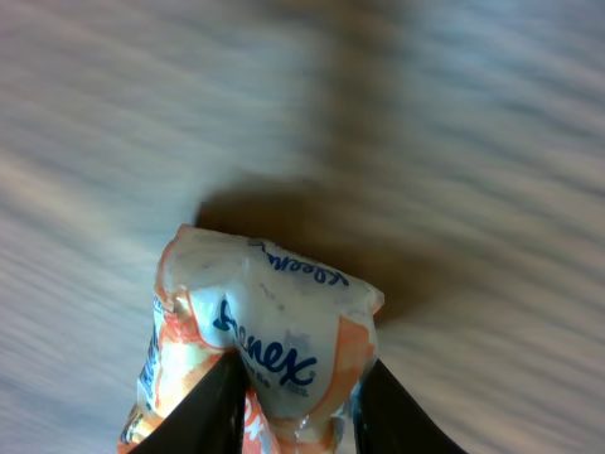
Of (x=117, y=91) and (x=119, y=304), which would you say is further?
(x=119, y=304)

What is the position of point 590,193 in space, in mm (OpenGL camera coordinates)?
(62, 7, -88)

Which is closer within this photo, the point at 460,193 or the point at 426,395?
the point at 460,193

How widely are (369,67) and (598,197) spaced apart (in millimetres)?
57

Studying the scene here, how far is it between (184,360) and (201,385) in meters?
0.014

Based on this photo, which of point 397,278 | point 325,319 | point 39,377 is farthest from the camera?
point 39,377

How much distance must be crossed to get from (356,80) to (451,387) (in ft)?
0.281

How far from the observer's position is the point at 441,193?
0.298 ft

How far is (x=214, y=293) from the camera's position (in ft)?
0.272

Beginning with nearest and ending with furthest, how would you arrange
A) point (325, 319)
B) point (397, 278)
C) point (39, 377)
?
point (325, 319), point (397, 278), point (39, 377)

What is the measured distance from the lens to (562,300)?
0.326 ft

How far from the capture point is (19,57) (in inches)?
3.40

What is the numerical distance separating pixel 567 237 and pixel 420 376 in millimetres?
51

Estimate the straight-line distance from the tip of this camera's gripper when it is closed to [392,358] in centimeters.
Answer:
3.0

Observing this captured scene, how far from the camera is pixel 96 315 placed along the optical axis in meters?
0.113

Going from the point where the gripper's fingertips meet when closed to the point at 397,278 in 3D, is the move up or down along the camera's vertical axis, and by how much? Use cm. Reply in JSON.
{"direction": "up", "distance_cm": 2.2}

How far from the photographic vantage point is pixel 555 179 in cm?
8.8

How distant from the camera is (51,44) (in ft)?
0.278

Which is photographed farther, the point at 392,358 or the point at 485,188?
the point at 392,358

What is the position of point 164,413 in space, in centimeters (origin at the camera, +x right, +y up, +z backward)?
(-3.1, -4.2, -9.1)

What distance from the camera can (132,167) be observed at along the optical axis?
0.310ft

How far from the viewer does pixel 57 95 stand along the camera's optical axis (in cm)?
8.9

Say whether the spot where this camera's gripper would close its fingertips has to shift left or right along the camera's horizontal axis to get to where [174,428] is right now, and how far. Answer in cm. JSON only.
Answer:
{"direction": "left", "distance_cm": 1.8}

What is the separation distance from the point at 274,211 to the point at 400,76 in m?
0.040

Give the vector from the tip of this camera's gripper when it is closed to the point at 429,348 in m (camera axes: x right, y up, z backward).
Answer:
(0.034, 0.002, -0.013)

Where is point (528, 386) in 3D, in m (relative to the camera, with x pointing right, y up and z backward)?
(0.061, -0.043, -0.111)

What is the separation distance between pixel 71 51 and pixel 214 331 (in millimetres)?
66
